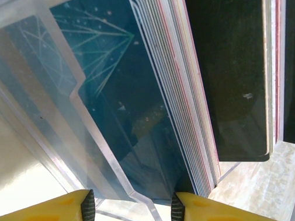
Q1. How far does point (x=2, y=133) sit from point (x=237, y=98), in cm?
A1. They're about 9.0 centimeters apart.

Q2. is point (x=251, y=200) closer than 40 centimeters to the camera
A2. yes

Q3. Next, the distance between point (x=105, y=91) and point (x=284, y=9). Report lengths in cm.
A3. My estimate is 6.6 centimeters.

